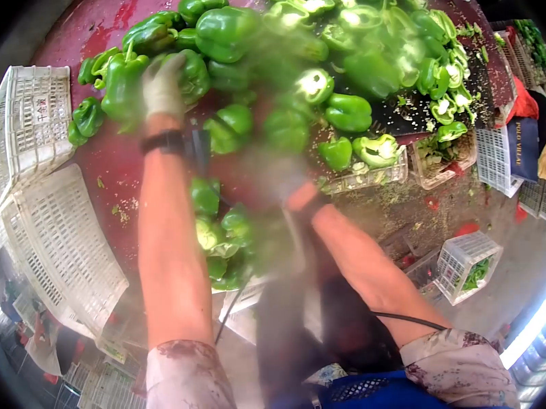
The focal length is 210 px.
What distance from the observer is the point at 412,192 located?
0.855m

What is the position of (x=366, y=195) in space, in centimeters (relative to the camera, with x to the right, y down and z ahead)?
(40.3, -3.9, 84.1)

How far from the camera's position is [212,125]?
35.5 centimetres

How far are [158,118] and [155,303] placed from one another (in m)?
0.211

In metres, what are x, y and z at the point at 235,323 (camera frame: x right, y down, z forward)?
(-0.154, 0.478, 0.743)

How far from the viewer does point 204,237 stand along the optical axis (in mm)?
482

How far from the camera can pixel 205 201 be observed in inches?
18.21

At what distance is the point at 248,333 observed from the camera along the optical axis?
0.736 m

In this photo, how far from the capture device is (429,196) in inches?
33.31

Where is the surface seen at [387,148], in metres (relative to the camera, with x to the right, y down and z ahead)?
(0.251, -0.125, 0.401)

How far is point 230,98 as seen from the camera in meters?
0.407

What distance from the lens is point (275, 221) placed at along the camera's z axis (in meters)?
0.581

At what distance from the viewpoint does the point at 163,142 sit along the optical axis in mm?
218
